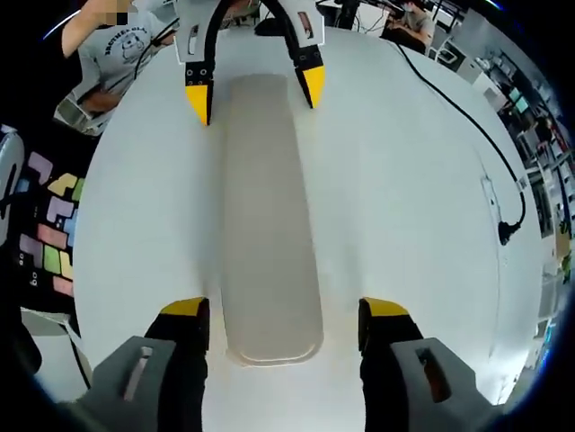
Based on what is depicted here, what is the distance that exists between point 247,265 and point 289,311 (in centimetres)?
3.5

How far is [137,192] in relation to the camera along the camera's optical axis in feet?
0.461

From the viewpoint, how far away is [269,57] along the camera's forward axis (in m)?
0.207

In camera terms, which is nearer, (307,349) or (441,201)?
(307,349)

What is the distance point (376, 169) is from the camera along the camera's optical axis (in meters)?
0.153

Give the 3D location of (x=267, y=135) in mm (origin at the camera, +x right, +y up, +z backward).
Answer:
(-13, 58, -130)

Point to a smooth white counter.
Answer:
(404, 207)

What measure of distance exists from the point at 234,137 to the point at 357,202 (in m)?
0.107

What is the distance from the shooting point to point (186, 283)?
0.121 m

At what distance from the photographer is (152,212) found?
13.5 cm

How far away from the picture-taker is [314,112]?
17.0 cm

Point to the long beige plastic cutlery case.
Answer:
(269, 225)

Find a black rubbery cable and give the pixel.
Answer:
(467, 117)

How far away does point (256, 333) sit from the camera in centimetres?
8.8

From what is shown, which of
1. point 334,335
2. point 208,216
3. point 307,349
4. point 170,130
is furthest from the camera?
point 170,130

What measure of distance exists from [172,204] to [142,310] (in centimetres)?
9.7

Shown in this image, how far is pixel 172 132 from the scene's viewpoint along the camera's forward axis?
16.0 centimetres

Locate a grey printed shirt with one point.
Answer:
(121, 49)

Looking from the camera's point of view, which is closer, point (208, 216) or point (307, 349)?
point (307, 349)

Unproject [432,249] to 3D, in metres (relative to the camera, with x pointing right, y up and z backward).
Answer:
(0.135, -0.031, -0.133)

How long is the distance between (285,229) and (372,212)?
3.07 inches
